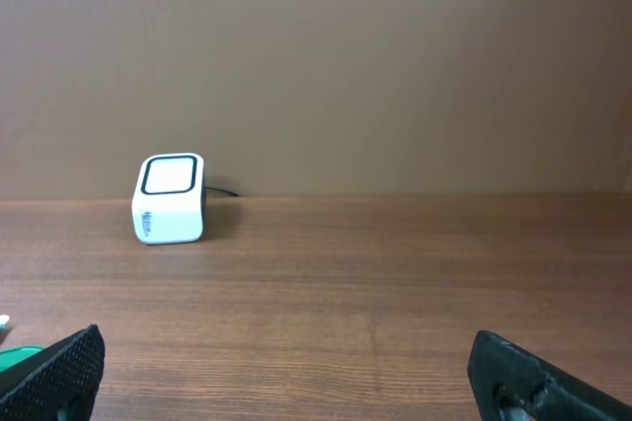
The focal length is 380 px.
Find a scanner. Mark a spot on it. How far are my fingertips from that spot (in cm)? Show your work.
Where the fingertips would meet: at (285, 348), depth ≈ 9.5 cm
Scanner: at (170, 200), depth ≈ 49.6 cm
Ahead = object depth − fingertip depth = 49.6 − 9.5 = 40.1 cm
Right of the fingertips ≈ -15.2 cm
Down from the fingertips ≈ -4.6 cm
Straight-line distance = √(ahead² + right² + down²) = √(40.1² + (-15.2)² + (-4.6)²) = 43.1 cm
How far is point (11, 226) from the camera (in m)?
0.57
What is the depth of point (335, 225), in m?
0.54
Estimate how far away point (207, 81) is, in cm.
56.4
